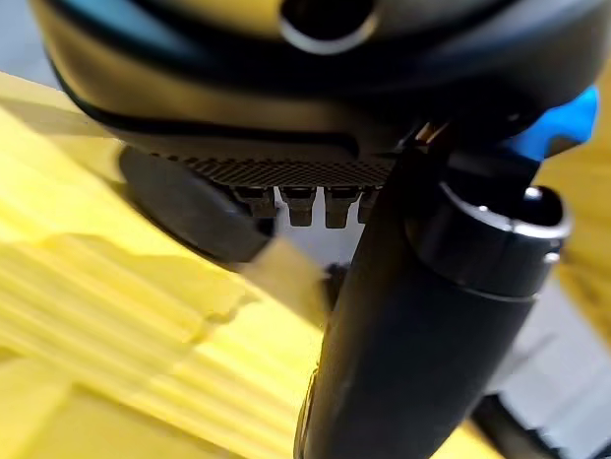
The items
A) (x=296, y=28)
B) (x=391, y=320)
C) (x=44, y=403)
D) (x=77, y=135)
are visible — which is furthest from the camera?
(x=77, y=135)

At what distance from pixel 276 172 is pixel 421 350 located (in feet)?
0.185

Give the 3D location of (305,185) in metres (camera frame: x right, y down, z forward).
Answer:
(0.000, -0.013, 0.093)

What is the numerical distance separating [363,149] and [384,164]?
0.038 feet

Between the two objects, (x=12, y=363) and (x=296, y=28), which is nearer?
(x=296, y=28)

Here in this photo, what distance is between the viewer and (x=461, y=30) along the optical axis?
43 millimetres

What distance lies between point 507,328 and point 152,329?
172 millimetres

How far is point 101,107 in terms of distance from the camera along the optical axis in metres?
0.058

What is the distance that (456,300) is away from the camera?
5.9 cm

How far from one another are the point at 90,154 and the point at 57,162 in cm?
3.8

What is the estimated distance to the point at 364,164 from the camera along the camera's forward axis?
0.071m

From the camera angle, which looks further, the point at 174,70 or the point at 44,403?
the point at 44,403

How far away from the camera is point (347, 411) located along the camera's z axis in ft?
0.256

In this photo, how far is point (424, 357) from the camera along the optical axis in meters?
0.065

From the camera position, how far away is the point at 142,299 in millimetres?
176

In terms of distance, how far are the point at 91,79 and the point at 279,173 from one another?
0.041 meters

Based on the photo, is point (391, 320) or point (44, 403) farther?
point (44, 403)

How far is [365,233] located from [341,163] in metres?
0.017

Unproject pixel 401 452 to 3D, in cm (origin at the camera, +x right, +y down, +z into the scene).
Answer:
(2.6, 6.1, 7.8)

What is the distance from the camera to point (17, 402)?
0.416 ft

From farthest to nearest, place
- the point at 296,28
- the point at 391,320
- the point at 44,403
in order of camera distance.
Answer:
1. the point at 44,403
2. the point at 391,320
3. the point at 296,28

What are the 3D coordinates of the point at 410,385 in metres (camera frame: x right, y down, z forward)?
(0.025, 0.037, 0.069)

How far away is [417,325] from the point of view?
0.064 m
